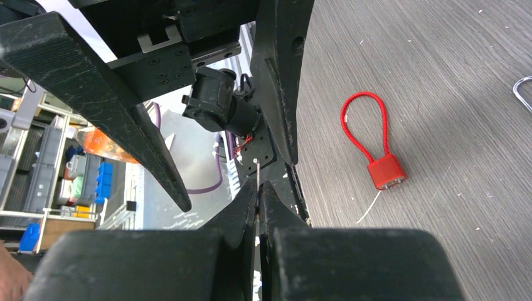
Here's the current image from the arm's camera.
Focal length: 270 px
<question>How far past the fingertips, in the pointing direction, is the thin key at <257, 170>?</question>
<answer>Looks like 189 millimeters.</answer>
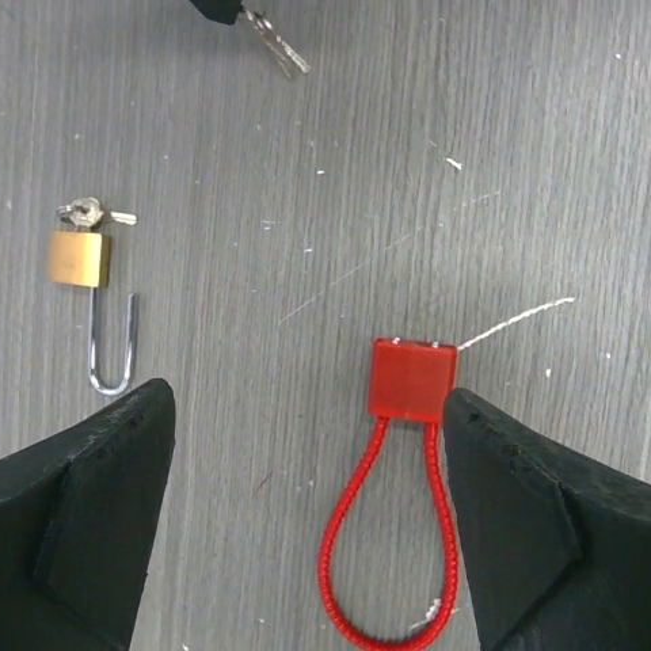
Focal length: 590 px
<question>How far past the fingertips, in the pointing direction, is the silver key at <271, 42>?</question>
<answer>Looks like 185 millimeters.</answer>
